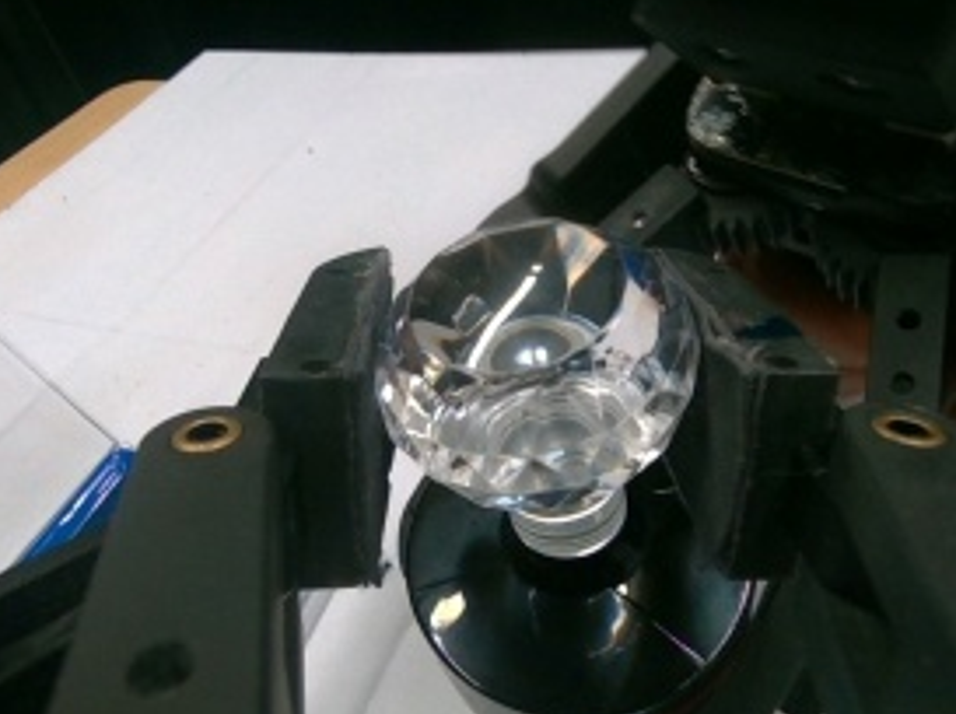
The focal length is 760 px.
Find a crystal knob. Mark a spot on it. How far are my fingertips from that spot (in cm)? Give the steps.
Where the fingertips would meet: pixel (514, 332), depth ≈ 10.8 cm
Crystal knob: pixel (537, 348), depth ≈ 8.7 cm
Forward = object depth - fingertip depth = 8.7 - 10.8 = -2.1 cm
Right of the fingertips ≈ 0.2 cm
Down from the fingertips ≈ 0.3 cm
Distance = √(forward² + right² + down²) = √((-2.1)² + 0.2² + 0.3²) = 2.1 cm
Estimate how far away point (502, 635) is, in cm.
11.1
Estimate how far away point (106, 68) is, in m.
1.264
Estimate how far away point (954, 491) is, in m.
0.067
